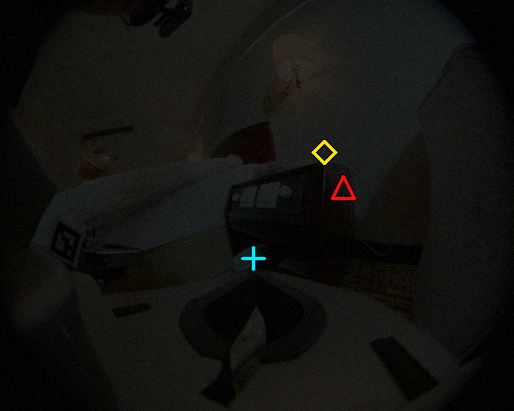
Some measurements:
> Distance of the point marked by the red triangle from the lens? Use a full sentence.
The point marked by the red triangle sits 37.9 cm from the camera.
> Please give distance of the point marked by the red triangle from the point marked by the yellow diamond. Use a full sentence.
A straight line from the point marked by the red triangle to the point marked by the yellow diamond would be 37.9 cm long.
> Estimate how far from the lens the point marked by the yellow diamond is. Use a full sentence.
The camera sees the point marked by the yellow diamond at a depth of 63.7 cm.
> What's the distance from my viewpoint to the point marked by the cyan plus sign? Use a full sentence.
The range from the camera to the point marked by the cyan plus sign is 53.5 cm.
